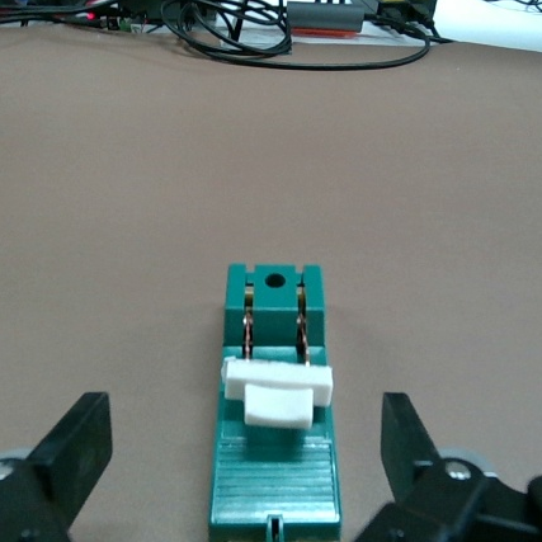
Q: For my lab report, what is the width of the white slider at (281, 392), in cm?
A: 2.3 centimetres.
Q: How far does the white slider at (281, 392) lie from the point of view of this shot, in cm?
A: 17.0 centimetres.
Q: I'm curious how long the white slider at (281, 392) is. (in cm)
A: 3.7 centimetres.
